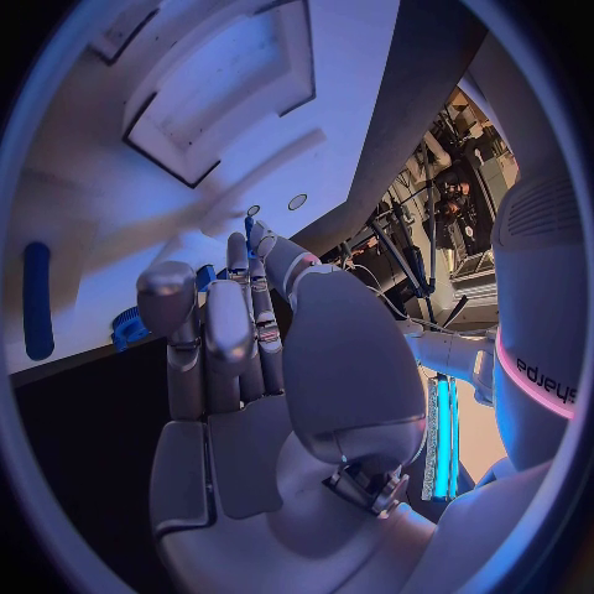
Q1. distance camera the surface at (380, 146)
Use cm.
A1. 15.1

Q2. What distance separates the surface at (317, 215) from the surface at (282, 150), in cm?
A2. 15.5

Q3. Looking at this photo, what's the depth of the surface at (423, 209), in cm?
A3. 209.6

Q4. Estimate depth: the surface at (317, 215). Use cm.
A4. 24.5

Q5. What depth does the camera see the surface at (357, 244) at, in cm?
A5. 132.4

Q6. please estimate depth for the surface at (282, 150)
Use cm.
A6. 9.8

